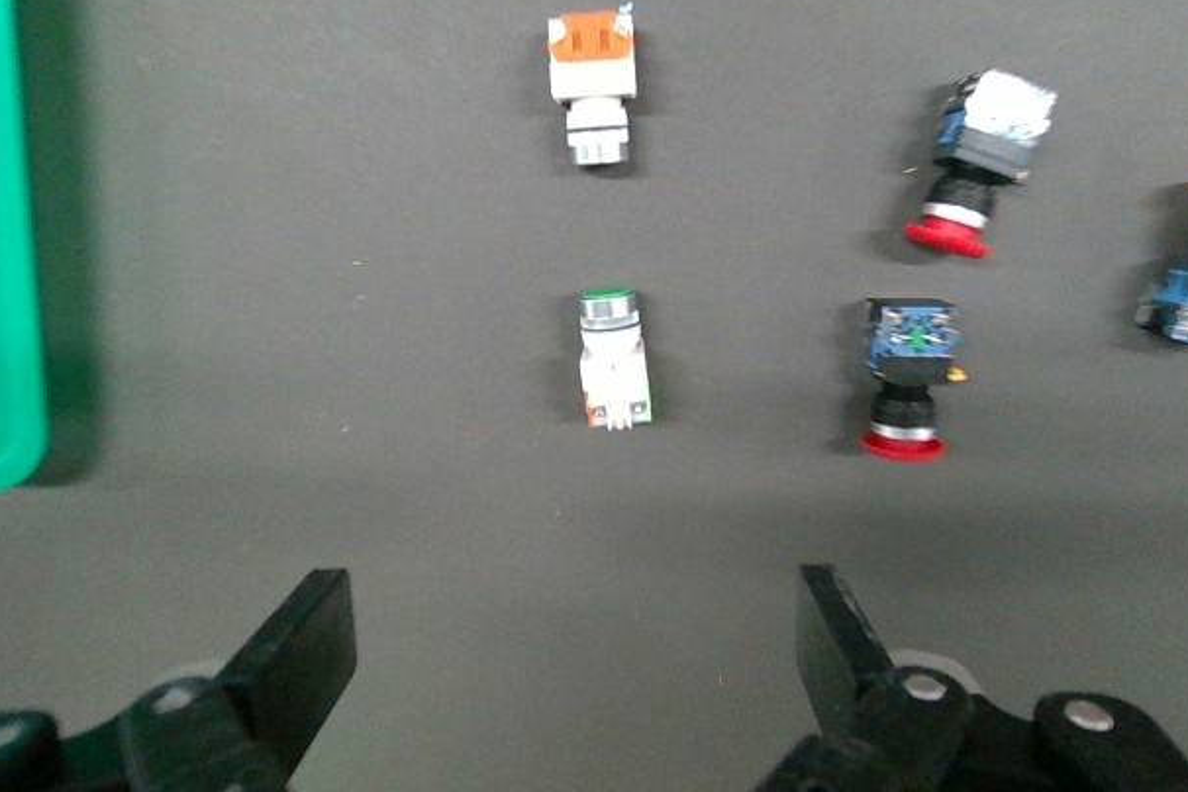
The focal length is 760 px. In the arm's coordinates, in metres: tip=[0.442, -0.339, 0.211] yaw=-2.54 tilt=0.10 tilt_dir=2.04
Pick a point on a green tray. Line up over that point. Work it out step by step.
Green tray: pixel (20, 418)
Going straight down, the gripper lands at: (608, 391)
Error right in the picture ≈ -0.281 m
Error up in the picture ≈ -0.011 m
Picture right, in the arm's axes = (cos(yaw), sin(yaw)) = (cos(-2.54), sin(-2.54)) = (-0.824, -0.566)
Picture up, in the arm's axes = (-sin(yaw), cos(yaw)) = (0.566, -0.824)
Move = error right × picture right + error up × picture up = -0.281 × (-0.824, -0.566) + (-0.011) × (0.566, -0.824) = (0.225, 0.168) m
Goal = tip + move = (0.442, -0.339) + (0.225, 0.168) = (0.667, -0.171) m
Length of the move = √(0.225² + 0.168²) = 0.281 m
Lined up before the move (within 0.02 m)? 0.281 ≥ 0.02, so no
